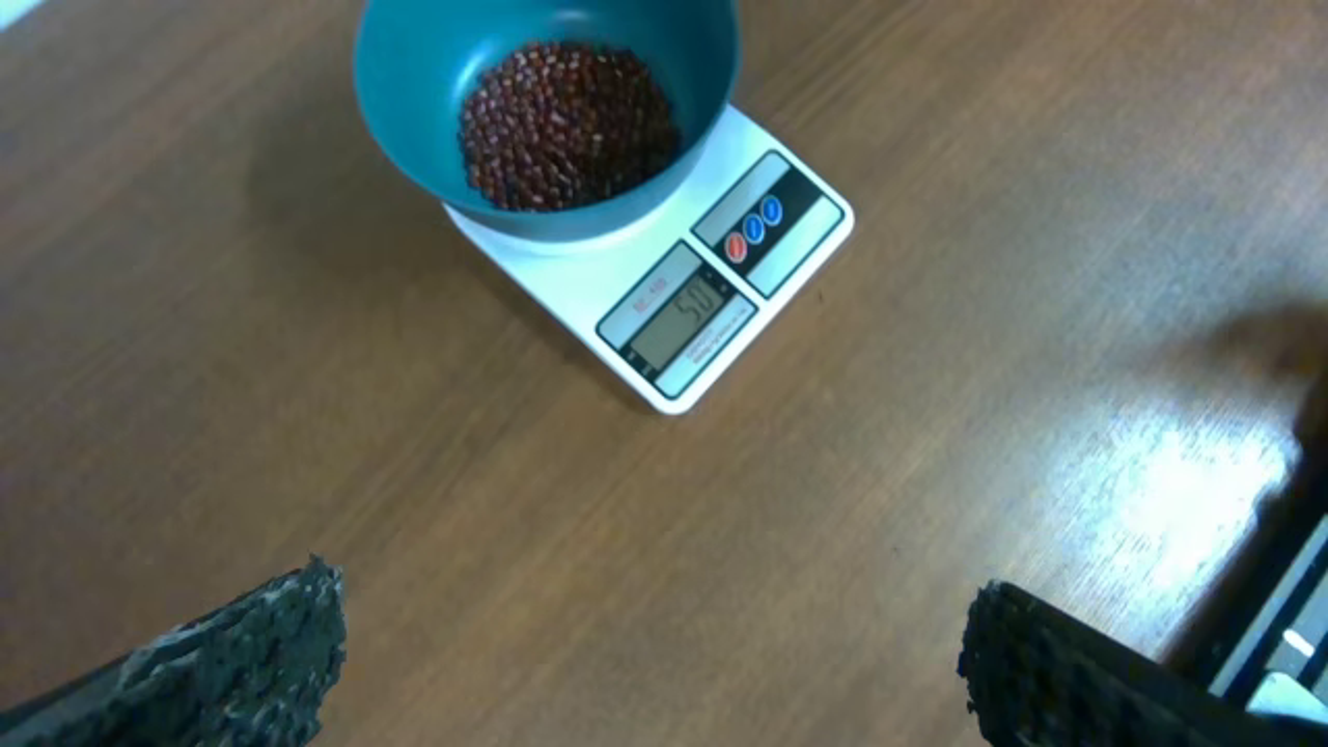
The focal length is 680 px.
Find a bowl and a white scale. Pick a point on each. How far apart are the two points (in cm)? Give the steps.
Bowl: at (430, 42), depth ≈ 33.1 cm
White scale: at (667, 291), depth ≈ 34.9 cm
Offset in the image plane ≈ 16.8 cm
Depth offset = 34.9 - 33.1 = 1.8 cm
Straight-line distance = √(offset in the image plane² + depth offset²) = √(16.8² + 1.8²) = 16.9 cm
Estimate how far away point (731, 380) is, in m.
0.358
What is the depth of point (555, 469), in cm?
34.7
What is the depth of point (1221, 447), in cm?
34.6
